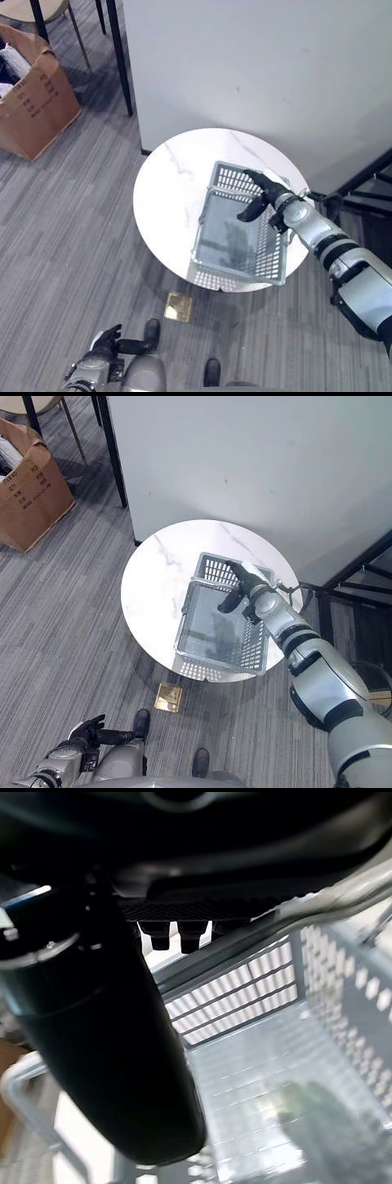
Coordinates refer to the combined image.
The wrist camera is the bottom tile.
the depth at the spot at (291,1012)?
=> around 40.3 cm
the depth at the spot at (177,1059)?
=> around 7.0 cm
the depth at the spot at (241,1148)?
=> around 31.5 cm
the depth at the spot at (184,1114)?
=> around 7.3 cm
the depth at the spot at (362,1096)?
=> around 30.5 cm
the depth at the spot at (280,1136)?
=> around 31.2 cm
